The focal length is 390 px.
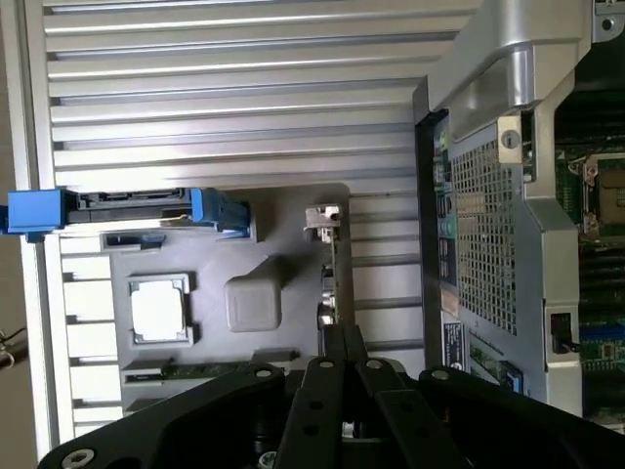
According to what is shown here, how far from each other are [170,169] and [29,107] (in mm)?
145

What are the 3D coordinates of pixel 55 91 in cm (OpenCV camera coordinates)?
(-23.6, -13.5, 34.9)

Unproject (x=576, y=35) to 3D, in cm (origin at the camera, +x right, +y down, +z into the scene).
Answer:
(12.4, -9.5, 17.7)

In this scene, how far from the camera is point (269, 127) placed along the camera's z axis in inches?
13.72

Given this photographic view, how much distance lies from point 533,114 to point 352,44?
7.97 inches

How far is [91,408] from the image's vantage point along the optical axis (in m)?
0.36

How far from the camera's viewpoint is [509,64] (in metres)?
0.19

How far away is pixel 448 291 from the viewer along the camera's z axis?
0.32 m

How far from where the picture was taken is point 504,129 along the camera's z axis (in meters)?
0.20

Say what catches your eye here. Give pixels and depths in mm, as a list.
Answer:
- ram [200, 369]: 339 mm
- table [243, 99]: 348 mm

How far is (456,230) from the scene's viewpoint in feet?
0.96

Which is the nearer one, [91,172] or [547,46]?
[547,46]

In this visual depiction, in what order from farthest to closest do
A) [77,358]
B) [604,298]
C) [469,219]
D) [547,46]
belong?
[77,358], [604,298], [469,219], [547,46]

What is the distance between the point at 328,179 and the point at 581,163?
21.8 cm

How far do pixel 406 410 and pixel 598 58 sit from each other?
30.2 cm

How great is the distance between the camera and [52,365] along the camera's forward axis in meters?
0.36

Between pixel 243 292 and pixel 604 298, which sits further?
pixel 604 298

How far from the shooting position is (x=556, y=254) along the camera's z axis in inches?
7.11
